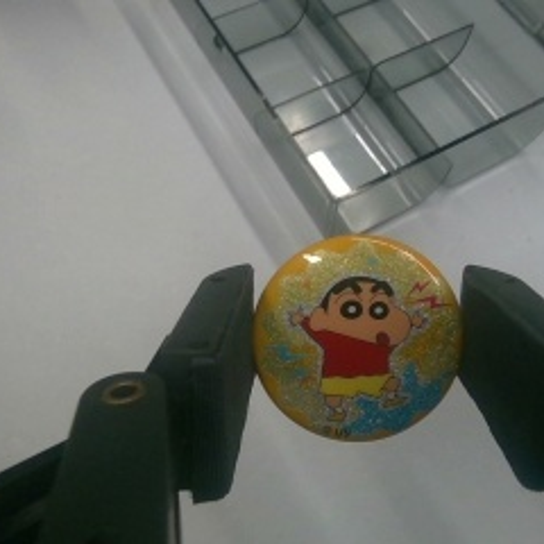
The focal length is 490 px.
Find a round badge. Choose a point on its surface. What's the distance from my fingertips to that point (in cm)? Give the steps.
Where the fingertips would meet: at (342, 300), depth ≈ 11.2 cm
Round badge: at (359, 332), depth ≈ 8.4 cm
Ahead = object depth - fingertip depth = 8.4 - 11.2 = -2.8 cm
Right of the fingertips ≈ 0.1 cm
Down from the fingertips ≈ 0.4 cm
Total distance = sqrt(ahead^2 + right^2 + down^2) = sqrt((-2.8)^2 + 0.1^2 + 0.4^2) = 2.8 cm
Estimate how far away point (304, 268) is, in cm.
8.5
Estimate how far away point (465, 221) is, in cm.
22.5
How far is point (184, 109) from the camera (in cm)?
23.9
